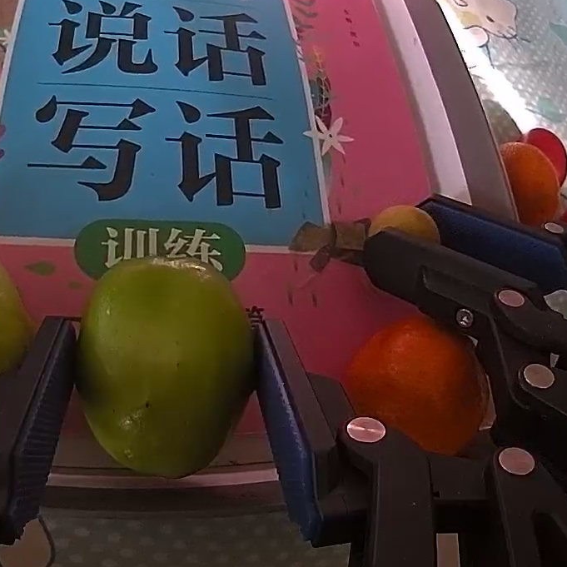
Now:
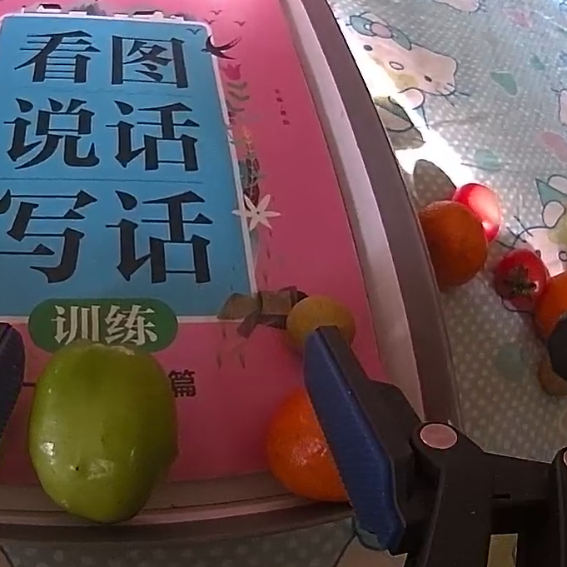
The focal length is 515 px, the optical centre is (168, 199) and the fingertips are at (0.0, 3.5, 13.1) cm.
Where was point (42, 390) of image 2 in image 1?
[90, 324]
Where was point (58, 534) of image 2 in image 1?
[104, 498]
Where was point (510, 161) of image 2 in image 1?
out of view
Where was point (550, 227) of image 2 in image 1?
out of view
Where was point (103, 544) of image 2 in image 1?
[154, 508]
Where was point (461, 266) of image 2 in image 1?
[538, 211]
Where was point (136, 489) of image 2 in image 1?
[203, 440]
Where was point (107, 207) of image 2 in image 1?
[167, 118]
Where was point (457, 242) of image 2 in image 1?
[533, 185]
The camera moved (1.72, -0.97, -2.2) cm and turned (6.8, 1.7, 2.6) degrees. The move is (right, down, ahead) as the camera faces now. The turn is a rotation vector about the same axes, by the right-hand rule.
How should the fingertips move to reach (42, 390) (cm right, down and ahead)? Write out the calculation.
Match in image 1: (90, 324)
Lens distortion: too large to triangulate
Depth ≈ 13.1 cm
Right of the camera ≈ -3.5 cm
Down from the camera ≈ 5.2 cm
From the fingertips = (right, down, depth) - fingertips = (-3.5, 5.2, 13.1) - (0.0, 3.5, 13.1) = (-3.5, 1.7, 0.0) cm
If I closed now, would that point be between the fingertips? maybe
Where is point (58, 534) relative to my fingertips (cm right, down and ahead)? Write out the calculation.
Match in image 1: (104, 498)
Lens distortion: too large to triangulate
Depth ≈ 11.6 cm
Right of the camera ≈ -3.0 cm
Down from the camera ≈ 9.1 cm
From the fingertips = (right, down, depth) - fingertips = (-3.0, 9.1, 11.6) - (0.0, 3.5, 13.1) = (-3.0, 5.6, -1.5) cm
If I closed now, would that point be between the fingertips? no
